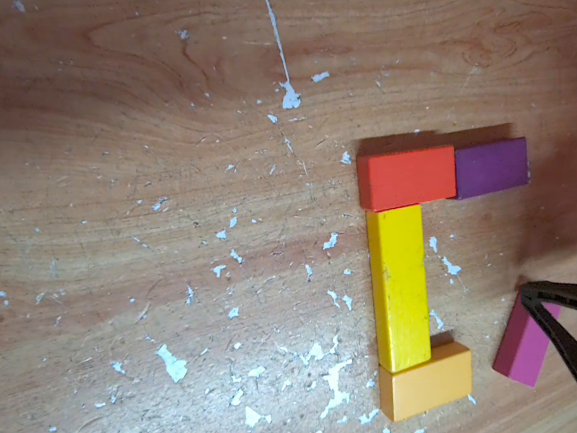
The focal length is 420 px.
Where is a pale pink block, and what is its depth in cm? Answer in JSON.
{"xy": [523, 345], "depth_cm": 29.0}
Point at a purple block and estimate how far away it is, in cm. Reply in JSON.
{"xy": [489, 166], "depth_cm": 26.3}
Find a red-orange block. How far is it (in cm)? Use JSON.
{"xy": [401, 179], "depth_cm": 23.8}
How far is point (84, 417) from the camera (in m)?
0.197
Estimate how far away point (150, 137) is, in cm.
19.6
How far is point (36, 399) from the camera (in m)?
0.188
